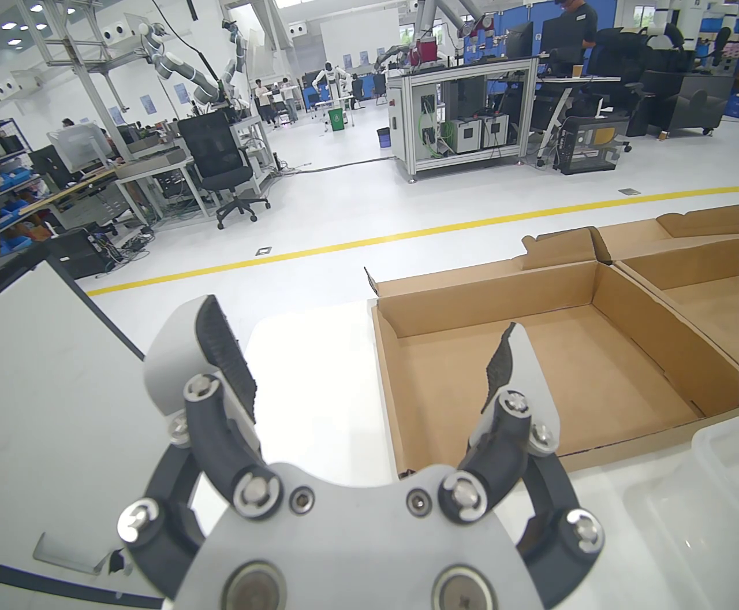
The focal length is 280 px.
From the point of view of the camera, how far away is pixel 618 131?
2332mm

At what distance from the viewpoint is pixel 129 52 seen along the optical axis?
118.13 inches

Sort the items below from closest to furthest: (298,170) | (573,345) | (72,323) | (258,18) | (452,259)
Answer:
(573,345)
(72,323)
(452,259)
(298,170)
(258,18)

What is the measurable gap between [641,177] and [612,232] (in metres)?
2.685

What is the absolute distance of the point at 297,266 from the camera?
2.029m

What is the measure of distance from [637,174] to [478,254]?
195.5 centimetres

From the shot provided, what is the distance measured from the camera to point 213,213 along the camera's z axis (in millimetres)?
3279

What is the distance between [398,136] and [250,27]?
443.0 cm

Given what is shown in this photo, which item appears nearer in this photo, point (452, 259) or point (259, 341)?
point (259, 341)

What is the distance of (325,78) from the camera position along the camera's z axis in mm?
5704

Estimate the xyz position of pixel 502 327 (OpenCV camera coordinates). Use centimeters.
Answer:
(20.1, 2.7, 38.5)

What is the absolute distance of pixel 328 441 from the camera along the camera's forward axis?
0.313 meters

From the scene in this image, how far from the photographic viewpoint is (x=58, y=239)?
2.448 metres

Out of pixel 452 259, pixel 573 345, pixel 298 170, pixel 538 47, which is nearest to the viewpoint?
pixel 573 345

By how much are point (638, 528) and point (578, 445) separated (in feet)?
0.250

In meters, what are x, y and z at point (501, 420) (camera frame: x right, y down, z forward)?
(0.039, 0.031, 0.075)

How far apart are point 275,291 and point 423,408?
1.678m

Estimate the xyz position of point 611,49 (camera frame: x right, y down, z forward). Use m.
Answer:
(2.543, -2.618, 2.418)

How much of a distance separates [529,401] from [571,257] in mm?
435

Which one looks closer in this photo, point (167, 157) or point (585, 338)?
point (585, 338)

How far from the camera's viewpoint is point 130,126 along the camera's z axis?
11.517 feet

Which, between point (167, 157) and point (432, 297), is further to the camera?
point (167, 157)

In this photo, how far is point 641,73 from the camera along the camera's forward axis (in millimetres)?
2340
